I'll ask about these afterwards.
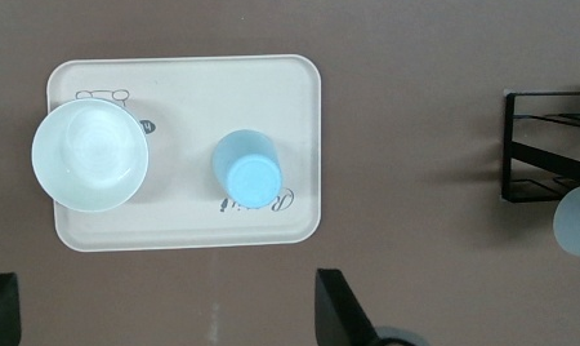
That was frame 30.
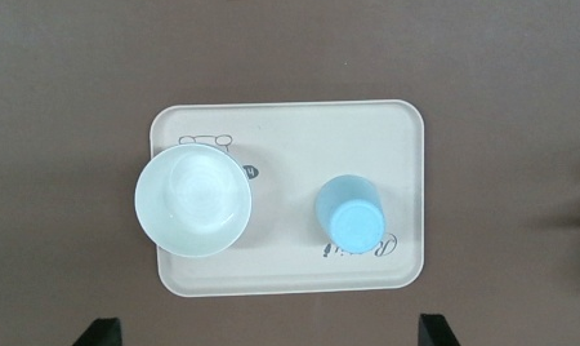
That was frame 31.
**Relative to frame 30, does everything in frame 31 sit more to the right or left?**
right

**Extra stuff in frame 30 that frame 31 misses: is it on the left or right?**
right

